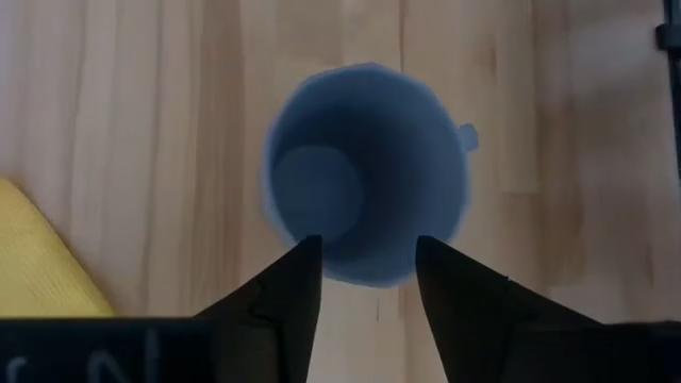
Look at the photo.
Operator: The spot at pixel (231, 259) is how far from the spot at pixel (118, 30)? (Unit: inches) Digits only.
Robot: 5.8
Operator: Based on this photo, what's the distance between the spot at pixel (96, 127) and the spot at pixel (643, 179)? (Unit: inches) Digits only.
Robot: 18.5
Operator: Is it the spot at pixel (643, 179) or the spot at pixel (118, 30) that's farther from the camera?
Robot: spot at pixel (643, 179)
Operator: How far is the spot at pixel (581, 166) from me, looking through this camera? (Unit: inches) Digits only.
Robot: 12.5
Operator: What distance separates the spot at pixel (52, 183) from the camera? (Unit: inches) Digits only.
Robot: 7.0
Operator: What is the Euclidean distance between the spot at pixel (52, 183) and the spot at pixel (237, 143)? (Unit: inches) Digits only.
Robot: 3.8
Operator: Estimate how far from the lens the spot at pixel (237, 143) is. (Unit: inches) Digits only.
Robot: 8.3
